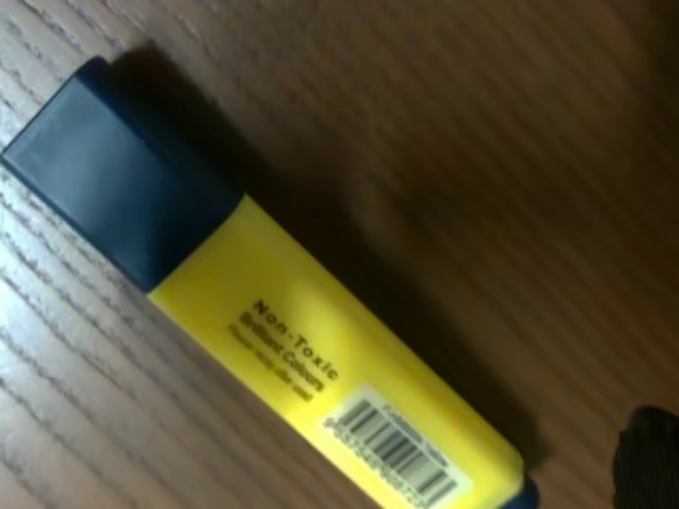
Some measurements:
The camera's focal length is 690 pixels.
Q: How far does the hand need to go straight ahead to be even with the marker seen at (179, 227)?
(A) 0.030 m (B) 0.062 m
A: (A)
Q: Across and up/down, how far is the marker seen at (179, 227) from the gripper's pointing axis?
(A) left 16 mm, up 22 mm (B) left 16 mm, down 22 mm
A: (A)
